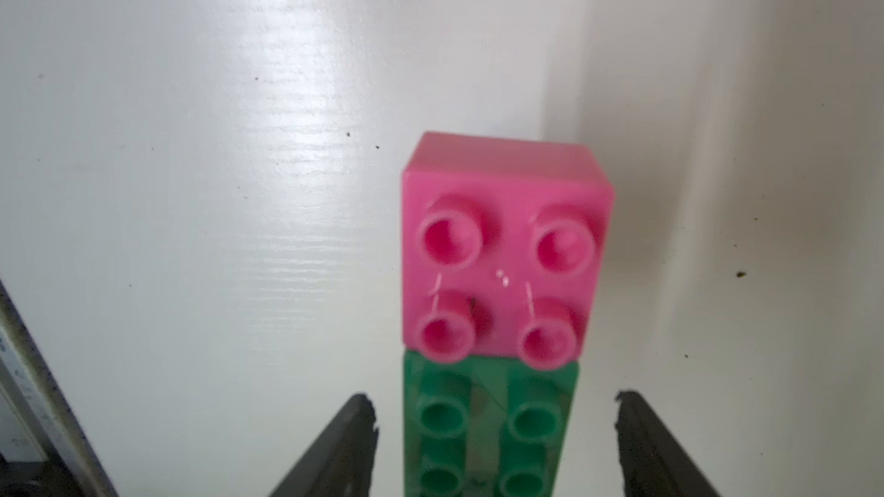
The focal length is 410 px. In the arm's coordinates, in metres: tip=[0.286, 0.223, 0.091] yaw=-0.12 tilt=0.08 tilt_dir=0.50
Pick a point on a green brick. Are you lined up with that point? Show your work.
Green brick: pixel (486, 462)
Where the gripper would land: (489, 423)
Gap right in the picture ≈ -0.002 m
Gap up in the picture ≈ -0.002 m
Picture right, in the arm's axes = (cos(yaw), sin(yaw)) = (cos(-0.12), sin(-0.12)) = (0.993, -0.120)
Picture up, in the arm's axes = (-sin(yaw), cos(yaw)) = (0.120, 0.993)
Move = gap right × picture right + gap up × picture up = -0.002 × (0.993, -0.120) + (-0.002) × (0.120, 0.993) = (-0.002, -0.002) m
Target = tip + move = (0.286, 0.223) + (-0.002, -0.002) = (0.284, 0.221) m
Length of the move = √((-0.002)² + (-0.002)²) = 0.003 m
Lined up (within 0.02 m)? 0.003 < 0.02, so yes
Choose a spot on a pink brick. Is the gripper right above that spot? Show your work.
Pink brick: pixel (505, 247)
Where the gripper would land: (489, 423)
Gap right in the picture ≈ 0.002 m
Gap up in the picture ≈ 0.046 m
Picture right, in the arm's axes = (cos(yaw), sin(yaw)) = (cos(-0.12), sin(-0.12)) = (0.993, -0.120)
Picture up, in the arm's axes = (-sin(yaw), cos(yaw)) = (0.120, 0.993)
Move = gap right × picture right + gap up × picture up = 0.002 × (0.993, -0.120) + 0.046 × (0.120, 0.993) = (0.008, 0.045) m
Target = tip + move = (0.286, 0.223) + (0.008, 0.045) = (0.294, 0.268) m
Length of the move = √(0.008² + 0.045²) = 0.046 m
Lined up (within 0.02 m)? 0.046 ≥ 0.02, so no
